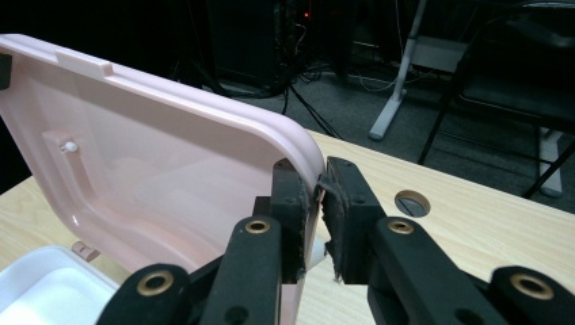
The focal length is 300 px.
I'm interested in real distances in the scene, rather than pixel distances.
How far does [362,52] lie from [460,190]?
1.804 m

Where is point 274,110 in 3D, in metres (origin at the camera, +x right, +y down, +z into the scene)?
(-0.070, -0.293, 1.674)

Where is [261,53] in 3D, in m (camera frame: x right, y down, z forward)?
(-0.138, -0.576, 1.562)

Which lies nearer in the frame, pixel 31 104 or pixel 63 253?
pixel 31 104

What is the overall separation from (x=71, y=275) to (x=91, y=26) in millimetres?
1309

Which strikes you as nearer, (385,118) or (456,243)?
(456,243)

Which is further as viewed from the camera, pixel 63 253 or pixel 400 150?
pixel 400 150

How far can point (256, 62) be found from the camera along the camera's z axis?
160.6 centimetres

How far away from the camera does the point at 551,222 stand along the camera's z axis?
0.398 m

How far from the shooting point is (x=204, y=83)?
157.2 cm

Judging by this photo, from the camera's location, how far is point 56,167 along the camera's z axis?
0.743ft

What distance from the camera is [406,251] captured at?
0.197ft

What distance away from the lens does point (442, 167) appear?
52.88 inches

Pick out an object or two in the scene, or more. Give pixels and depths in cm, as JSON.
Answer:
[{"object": "table", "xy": [476, 218], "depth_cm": 40.3}]

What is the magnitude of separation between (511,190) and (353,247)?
4.943ft

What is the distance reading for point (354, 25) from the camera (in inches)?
54.48

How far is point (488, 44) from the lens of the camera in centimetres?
90.3

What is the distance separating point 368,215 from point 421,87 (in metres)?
1.977
